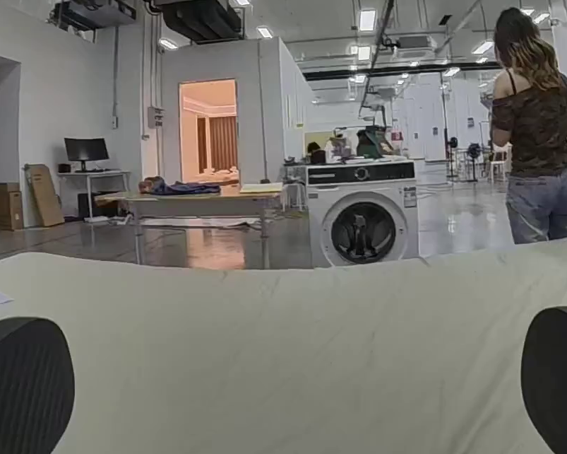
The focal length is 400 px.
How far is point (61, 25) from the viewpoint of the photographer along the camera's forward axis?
551.1cm

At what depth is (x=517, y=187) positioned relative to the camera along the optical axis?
1382 millimetres

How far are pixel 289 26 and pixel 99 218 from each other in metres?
6.351

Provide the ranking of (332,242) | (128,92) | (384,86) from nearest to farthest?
1. (332,242)
2. (128,92)
3. (384,86)

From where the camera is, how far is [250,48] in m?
6.711

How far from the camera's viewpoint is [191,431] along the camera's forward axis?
0.486 metres

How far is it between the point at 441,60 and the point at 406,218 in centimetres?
740.0

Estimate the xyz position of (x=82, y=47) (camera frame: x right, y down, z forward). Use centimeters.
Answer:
(-345.9, -281.0, 573.3)

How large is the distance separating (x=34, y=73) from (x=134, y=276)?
532.0 cm

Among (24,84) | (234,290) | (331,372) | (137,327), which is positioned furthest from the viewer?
(24,84)

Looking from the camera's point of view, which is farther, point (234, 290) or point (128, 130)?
point (128, 130)

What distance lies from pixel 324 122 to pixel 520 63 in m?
7.052

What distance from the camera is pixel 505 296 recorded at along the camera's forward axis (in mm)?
794

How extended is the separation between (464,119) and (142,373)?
837.7 cm

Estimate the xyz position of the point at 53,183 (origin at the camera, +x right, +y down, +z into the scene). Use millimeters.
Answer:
(-3349, -456, 5267)

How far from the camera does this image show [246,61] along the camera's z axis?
6731 mm

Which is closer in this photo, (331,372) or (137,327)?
(331,372)

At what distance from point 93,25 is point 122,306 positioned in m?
6.727

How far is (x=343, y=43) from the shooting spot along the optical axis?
828.9 cm

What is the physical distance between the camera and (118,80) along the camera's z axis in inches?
249.88

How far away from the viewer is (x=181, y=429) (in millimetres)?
489

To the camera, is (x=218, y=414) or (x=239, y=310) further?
(x=239, y=310)

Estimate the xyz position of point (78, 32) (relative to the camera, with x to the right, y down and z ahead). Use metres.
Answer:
(-3.784, -3.253, 6.010)
